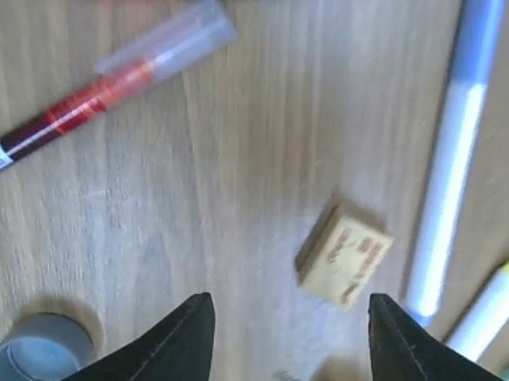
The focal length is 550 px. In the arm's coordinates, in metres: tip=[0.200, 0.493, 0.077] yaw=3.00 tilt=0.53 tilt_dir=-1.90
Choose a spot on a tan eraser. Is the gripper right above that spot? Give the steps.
Tan eraser: at (343, 255)
Spot straight below the gripper: (277, 231)
Offset right in the picture ≈ 0.024 m
Offset up in the picture ≈ -0.009 m
Picture right, in the arm's axes = (cos(yaw), sin(yaw)) = (cos(3.00), sin(3.00)) = (-0.990, 0.141)
Picture up, in the arm's axes = (-sin(yaw), cos(yaw)) = (-0.141, -0.990)
Move = offset right × picture right + offset up × picture up = 0.024 × (-0.990, 0.141) + (-0.009) × (-0.141, -0.990) = (-0.022, 0.012) m
Goal = tip + move = (0.200, 0.493) + (-0.022, 0.012) = (0.178, 0.505) m
Length of the move = √((-0.022)² + 0.012²) = 0.025 m
Lined up (within 0.02 m)? 0.025 ≥ 0.02, so no
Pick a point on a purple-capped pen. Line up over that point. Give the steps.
Purple-capped pen: at (456, 147)
Spot straight below the gripper: (277, 231)
Offset right in the picture ≈ 0.062 m
Offset up in the picture ≈ 0.031 m
Picture right, in the arm's axes = (cos(yaw), sin(yaw)) = (cos(3.00), sin(3.00)) = (-0.990, 0.141)
Picture up, in the arm's axes = (-sin(yaw), cos(yaw)) = (-0.141, -0.990)
Move = offset right × picture right + offset up × picture up = 0.062 × (-0.990, 0.141) + 0.031 × (-0.141, -0.990) = (-0.066, -0.022) m
Goal = tip + move = (0.200, 0.493) + (-0.066, -0.022) = (0.134, 0.471) m
Length of the move = √((-0.066)² + (-0.022)²) = 0.070 m
Lined up to begin with (within 0.02 m)? 0.070 ≥ 0.02, so no
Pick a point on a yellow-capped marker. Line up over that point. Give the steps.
Yellow-capped marker: at (491, 308)
Spot straight below the gripper: (277, 231)
Offset right in the picture ≈ 0.083 m
Offset up in the picture ≈ -0.034 m
Picture right, in the arm's axes = (cos(yaw), sin(yaw)) = (cos(3.00), sin(3.00)) = (-0.990, 0.141)
Picture up, in the arm's axes = (-sin(yaw), cos(yaw)) = (-0.141, -0.990)
Move = offset right × picture right + offset up × picture up = 0.083 × (-0.990, 0.141) + (-0.034) × (-0.141, -0.990) = (-0.077, 0.045) m
Goal = tip + move = (0.200, 0.493) + (-0.077, 0.045) = (0.123, 0.538) m
Length of the move = √((-0.077)² + 0.045²) = 0.089 m
Lined up to begin with (within 0.02 m)? 0.089 ≥ 0.02, so no
